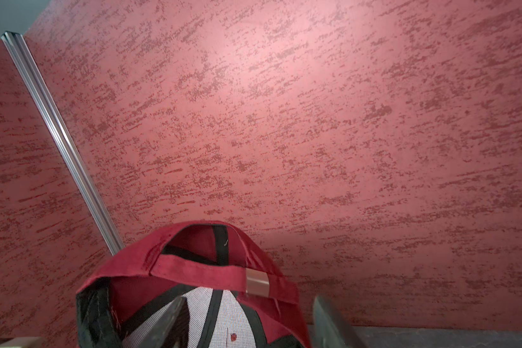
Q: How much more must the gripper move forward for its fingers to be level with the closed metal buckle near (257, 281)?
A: Approx. 62 millimetres.
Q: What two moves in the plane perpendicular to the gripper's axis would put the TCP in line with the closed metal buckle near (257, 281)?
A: Right 1 millimetre and down 54 millimetres.
